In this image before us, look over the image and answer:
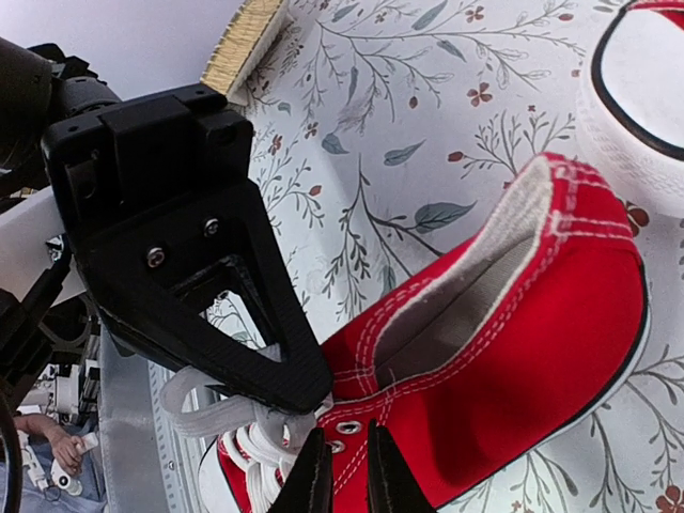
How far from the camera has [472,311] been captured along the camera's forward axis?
0.285ft

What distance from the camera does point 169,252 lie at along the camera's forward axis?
102mm

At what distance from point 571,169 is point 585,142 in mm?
51

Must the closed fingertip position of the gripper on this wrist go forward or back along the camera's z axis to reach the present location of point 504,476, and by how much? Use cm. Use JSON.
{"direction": "forward", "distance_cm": 1.8}

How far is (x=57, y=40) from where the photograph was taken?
422mm

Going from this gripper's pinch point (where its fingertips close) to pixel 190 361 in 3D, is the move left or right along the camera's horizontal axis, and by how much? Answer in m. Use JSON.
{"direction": "left", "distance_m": 0.044}

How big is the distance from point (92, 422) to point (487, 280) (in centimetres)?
106.7

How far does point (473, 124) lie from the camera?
6.32 inches

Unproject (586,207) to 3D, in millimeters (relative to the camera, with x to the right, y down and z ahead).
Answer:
(49, -9, 62)

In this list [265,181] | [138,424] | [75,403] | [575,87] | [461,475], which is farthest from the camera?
[75,403]

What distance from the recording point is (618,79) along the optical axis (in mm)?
75

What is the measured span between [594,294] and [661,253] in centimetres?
5.7

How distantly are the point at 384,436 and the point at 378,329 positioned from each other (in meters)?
0.028

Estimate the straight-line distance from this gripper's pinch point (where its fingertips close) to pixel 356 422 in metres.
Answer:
0.012

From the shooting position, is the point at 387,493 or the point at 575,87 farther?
the point at 575,87

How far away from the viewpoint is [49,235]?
9.6 centimetres

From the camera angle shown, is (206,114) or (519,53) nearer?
(206,114)

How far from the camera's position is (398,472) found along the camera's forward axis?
2.66 inches

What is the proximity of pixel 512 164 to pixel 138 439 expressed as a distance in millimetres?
517

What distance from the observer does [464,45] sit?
0.569ft

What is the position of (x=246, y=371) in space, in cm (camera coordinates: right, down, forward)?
(-2.6, 3.1, 9.2)

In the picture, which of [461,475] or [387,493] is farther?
[461,475]

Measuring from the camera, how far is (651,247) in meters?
0.095

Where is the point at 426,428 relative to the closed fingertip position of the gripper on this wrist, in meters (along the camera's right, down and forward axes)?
(0.023, -0.001, 0.003)

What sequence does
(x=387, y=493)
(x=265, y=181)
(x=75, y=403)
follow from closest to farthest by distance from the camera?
(x=387, y=493), (x=265, y=181), (x=75, y=403)

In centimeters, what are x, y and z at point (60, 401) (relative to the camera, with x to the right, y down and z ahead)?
(-80.0, 41.6, 75.5)

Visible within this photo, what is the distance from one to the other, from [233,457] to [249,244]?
10.9cm
